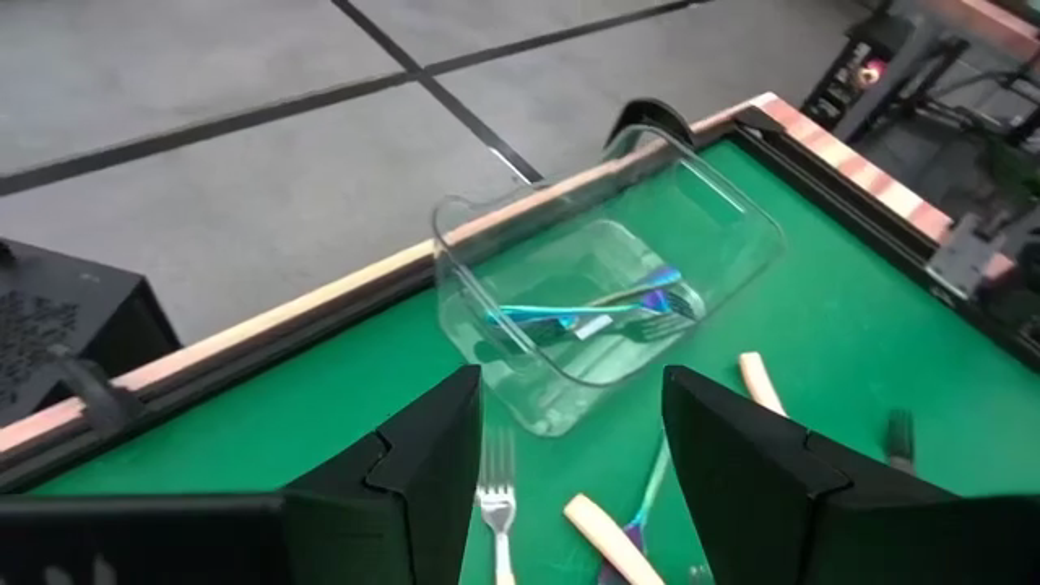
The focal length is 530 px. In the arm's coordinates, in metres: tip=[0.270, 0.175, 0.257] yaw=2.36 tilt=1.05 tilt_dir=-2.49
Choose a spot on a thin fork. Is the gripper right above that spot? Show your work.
Thin fork: at (496, 494)
Where the gripper would land: below the image
Offset right in the image ≈ 0.031 m
Offset up in the image ≈ 0.064 m
Image right, in the arm's axes = (cos(yaw), sin(yaw)) = (cos(2.36), sin(2.36)) = (-0.710, 0.704)
Image up, in the arm's axes = (-sin(yaw), cos(yaw)) = (-0.704, -0.710)
Move = offset right × image right + offset up × image up = 0.031 × (-0.710, 0.704) + 0.064 × (-0.704, -0.710) = (-0.067, -0.024) m
New position = tip + move = (0.270, 0.175) + (-0.067, -0.024) = (0.203, 0.151) m
Length of the move = √((-0.067)² + (-0.024)²) = 0.071 m
Lined up (within 0.02 m)? 0.071 ≥ 0.02, so no
